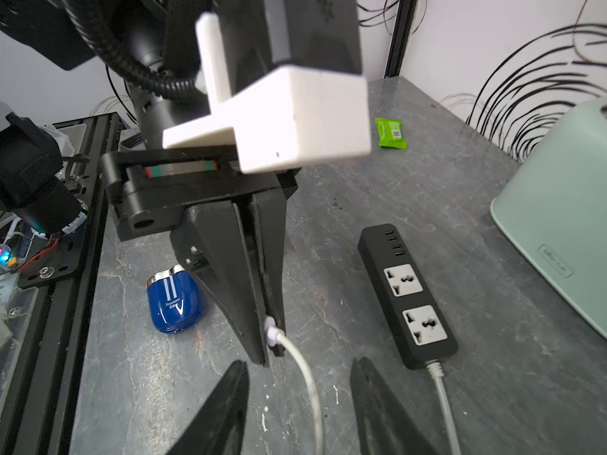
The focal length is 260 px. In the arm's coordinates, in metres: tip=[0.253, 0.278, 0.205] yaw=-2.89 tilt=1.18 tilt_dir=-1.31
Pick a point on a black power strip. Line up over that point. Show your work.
Black power strip: pixel (406, 293)
Spot straight below the gripper: (304, 428)
Error right in the picture ≈ 0.114 m
Error up in the picture ≈ 0.112 m
Picture right, in the arm's axes = (cos(yaw), sin(yaw)) = (cos(-2.89), sin(-2.89)) = (-0.969, -0.249)
Picture up, in the arm's axes = (-sin(yaw), cos(yaw)) = (0.249, -0.969)
Move = error right · picture right + error up · picture up = 0.114 · (-0.969, -0.249) + 0.112 · (0.249, -0.969) = (-0.083, -0.137) m
New position = tip + move = (0.253, 0.278) + (-0.083, -0.137) = (0.170, 0.141) m
Length of the move = √((-0.083)² + (-0.137)²) = 0.160 m
Already lined up (within 0.02 m)? 0.160 ≥ 0.02, so no
